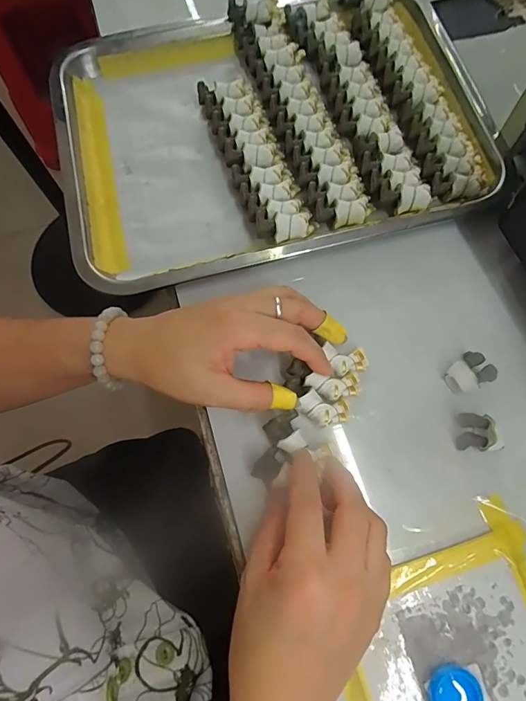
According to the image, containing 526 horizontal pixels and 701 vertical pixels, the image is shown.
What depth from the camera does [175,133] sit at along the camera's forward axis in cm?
36.5

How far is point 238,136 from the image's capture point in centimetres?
33.6

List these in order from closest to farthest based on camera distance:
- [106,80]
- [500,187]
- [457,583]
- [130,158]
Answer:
[457,583]
[500,187]
[130,158]
[106,80]

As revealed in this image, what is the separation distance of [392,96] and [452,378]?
0.247 meters

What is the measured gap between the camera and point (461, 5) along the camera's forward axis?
422 mm

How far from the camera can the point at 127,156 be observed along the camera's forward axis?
0.359 meters

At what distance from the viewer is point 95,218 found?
0.336m

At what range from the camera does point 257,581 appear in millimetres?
212

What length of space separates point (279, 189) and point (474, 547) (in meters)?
0.286

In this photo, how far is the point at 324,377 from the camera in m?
0.272

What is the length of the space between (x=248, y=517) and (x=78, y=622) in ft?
0.345

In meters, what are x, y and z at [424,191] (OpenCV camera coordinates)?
(0.123, -0.121, 0.313)

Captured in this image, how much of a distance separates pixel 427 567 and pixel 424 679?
0.193 feet

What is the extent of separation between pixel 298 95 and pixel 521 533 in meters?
0.371

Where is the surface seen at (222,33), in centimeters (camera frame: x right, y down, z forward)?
(-3.7, -29.5, 39.3)

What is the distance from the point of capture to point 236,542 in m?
0.268

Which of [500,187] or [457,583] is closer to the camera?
[457,583]

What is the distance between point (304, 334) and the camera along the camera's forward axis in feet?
0.806

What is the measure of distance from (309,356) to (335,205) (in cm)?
13.2

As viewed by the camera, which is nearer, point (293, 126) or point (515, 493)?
point (515, 493)

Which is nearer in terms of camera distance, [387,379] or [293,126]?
[387,379]

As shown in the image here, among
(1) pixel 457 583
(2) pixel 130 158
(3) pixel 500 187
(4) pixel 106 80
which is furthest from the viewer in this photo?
(4) pixel 106 80

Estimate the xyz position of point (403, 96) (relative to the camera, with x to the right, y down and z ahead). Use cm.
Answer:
(11.8, -21.2, 34.7)
